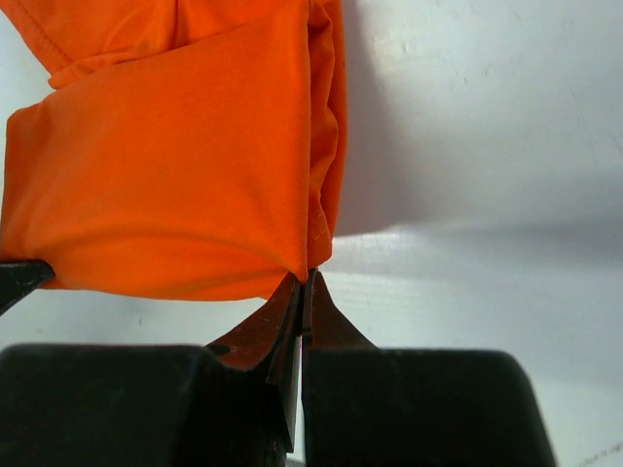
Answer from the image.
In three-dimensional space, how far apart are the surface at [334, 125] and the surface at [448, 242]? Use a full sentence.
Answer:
The distance of the surface at [334, 125] from the surface at [448, 242] is about 76 mm.
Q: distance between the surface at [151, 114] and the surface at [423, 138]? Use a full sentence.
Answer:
The vector from the surface at [151, 114] to the surface at [423, 138] has a length of 130 mm.
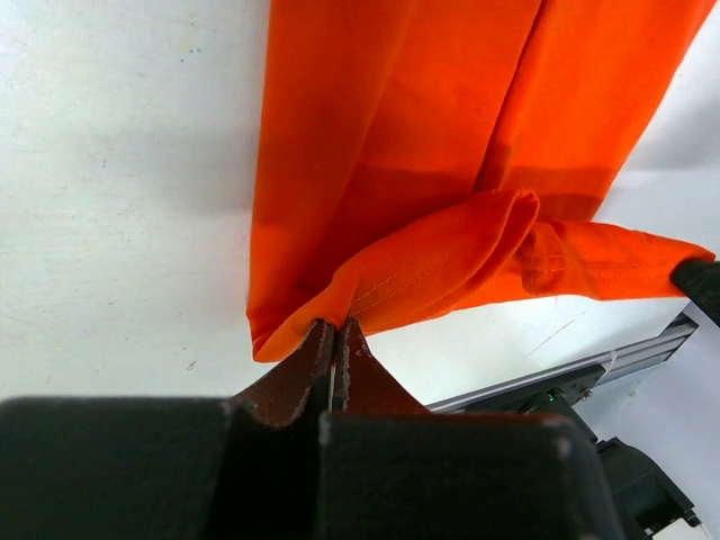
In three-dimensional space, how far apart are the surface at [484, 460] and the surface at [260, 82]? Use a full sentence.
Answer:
The distance of the surface at [484, 460] from the surface at [260, 82] is about 142 mm.
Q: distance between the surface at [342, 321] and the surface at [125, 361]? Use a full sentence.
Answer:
The vector from the surface at [342, 321] to the surface at [125, 361] has a length of 120 mm.
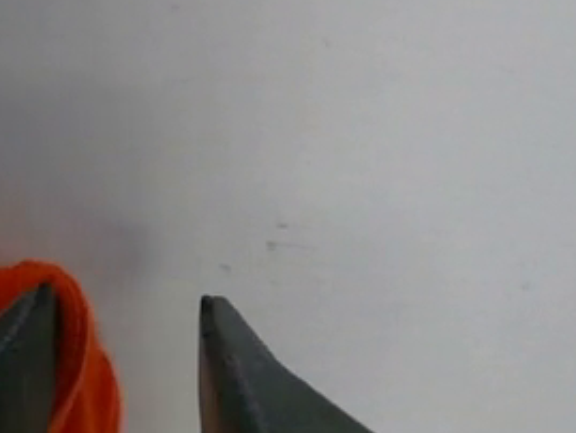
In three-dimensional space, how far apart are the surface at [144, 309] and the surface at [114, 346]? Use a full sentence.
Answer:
The distance of the surface at [144, 309] from the surface at [114, 346] is about 10 mm.
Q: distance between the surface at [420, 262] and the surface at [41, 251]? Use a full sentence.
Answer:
The vector from the surface at [420, 262] to the surface at [41, 251] has a length of 111 mm.
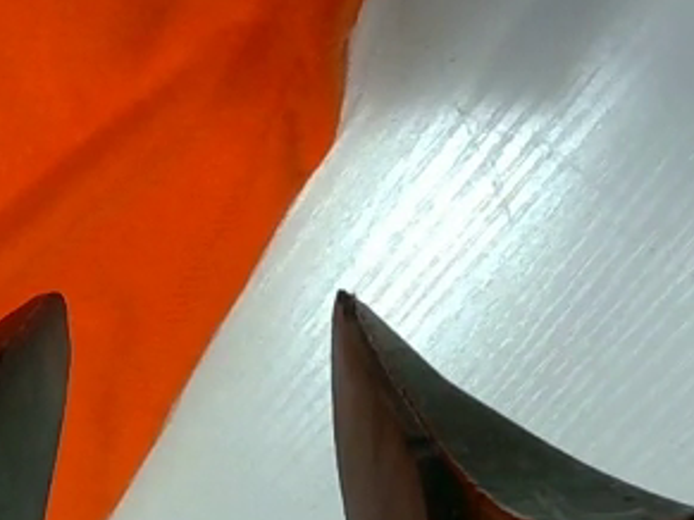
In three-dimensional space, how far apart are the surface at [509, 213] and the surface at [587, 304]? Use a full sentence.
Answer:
The distance of the surface at [509, 213] from the surface at [587, 304] is about 26 mm.
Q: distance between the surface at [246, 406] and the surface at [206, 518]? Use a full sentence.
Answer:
The vector from the surface at [246, 406] to the surface at [206, 518] has a length of 45 mm.
